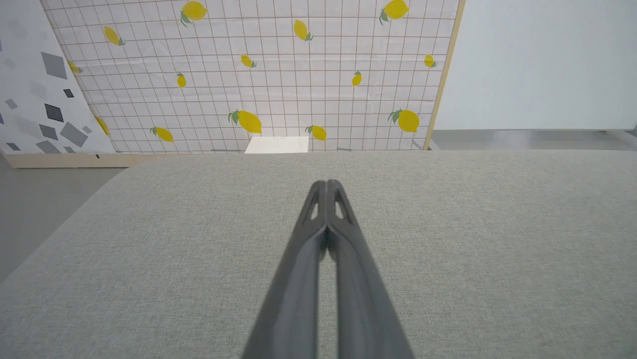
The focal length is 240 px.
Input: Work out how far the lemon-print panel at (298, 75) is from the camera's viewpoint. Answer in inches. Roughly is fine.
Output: It's 32 in away.
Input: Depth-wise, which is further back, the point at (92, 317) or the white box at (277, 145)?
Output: It would be the white box at (277, 145).
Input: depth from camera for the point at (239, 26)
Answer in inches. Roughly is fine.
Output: Close to 29 in.
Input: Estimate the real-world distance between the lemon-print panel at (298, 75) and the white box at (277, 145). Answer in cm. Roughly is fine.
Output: Approximately 26 cm.
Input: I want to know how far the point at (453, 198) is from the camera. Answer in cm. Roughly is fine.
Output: Approximately 31 cm.
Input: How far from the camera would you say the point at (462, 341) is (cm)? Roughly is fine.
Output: It's about 18 cm away.
